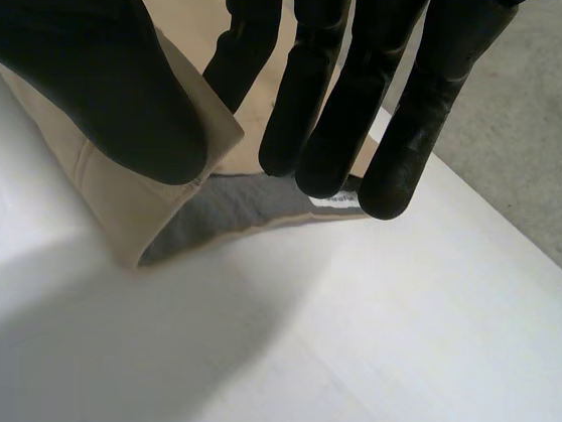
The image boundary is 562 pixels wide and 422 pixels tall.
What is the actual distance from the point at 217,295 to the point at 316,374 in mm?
61

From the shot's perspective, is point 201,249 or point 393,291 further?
point 393,291

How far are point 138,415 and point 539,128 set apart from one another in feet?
2.140

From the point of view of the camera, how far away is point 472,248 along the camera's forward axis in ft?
1.447

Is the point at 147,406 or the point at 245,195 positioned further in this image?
the point at 245,195

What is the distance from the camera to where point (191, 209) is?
0.701ft

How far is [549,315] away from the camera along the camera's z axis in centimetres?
44.1

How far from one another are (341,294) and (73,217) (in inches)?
6.16

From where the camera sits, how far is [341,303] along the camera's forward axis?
0.783ft

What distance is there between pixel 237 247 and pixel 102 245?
7.3 centimetres

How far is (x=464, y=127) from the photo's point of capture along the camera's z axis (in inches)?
24.97

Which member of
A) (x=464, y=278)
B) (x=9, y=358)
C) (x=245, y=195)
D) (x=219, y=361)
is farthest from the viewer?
(x=464, y=278)

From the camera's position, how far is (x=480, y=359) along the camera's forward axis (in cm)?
29.4

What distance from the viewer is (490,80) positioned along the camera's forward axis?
0.600 metres

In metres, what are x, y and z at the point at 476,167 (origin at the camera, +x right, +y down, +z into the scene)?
(0.312, -0.069, 0.643)

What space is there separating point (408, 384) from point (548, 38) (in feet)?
1.816

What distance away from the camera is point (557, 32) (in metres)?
0.549

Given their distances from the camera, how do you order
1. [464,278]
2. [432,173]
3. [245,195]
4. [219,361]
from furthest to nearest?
[432,173], [464,278], [245,195], [219,361]

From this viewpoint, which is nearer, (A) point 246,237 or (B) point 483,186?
(A) point 246,237

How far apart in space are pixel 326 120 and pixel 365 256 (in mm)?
183

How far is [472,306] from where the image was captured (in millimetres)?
342

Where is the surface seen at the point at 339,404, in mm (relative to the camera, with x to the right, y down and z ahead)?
(28, 91, 188)

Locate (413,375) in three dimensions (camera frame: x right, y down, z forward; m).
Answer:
(0.077, 0.096, 0.235)
